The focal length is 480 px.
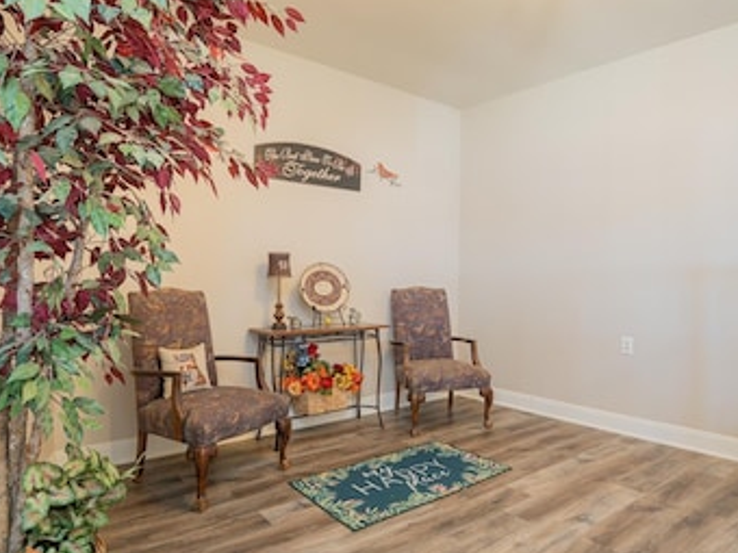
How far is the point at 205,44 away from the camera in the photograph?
1.28m

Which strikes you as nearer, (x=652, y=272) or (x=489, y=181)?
(x=652, y=272)

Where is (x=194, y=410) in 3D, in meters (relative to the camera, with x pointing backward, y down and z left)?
(-2.43, 0.65, 0.82)

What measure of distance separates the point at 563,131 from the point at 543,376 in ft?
6.50

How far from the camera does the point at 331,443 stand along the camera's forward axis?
10.5 ft

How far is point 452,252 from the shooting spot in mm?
4537

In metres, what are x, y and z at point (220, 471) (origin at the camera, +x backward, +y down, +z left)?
(-2.80, 1.09, 0.81)

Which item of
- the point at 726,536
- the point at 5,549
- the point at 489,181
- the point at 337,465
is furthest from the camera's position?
the point at 489,181

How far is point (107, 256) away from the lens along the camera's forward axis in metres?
1.32

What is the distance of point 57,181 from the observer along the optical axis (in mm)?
1105

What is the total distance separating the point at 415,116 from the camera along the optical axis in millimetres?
4244

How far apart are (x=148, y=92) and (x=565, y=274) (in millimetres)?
3310

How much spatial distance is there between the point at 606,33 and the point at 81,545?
3681 mm

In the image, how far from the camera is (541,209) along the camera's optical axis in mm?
3854

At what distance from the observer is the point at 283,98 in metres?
3.51

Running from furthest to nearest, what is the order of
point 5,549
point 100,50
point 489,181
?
point 489,181
point 5,549
point 100,50

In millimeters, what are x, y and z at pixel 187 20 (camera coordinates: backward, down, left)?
(-1278, -669, 459)

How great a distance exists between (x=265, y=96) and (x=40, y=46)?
1.66ft

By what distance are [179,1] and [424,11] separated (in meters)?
2.04

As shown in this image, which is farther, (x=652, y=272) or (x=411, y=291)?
(x=411, y=291)

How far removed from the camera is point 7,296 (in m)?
1.23

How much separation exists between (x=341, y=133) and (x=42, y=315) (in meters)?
2.94

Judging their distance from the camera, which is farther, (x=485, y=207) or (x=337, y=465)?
(x=485, y=207)
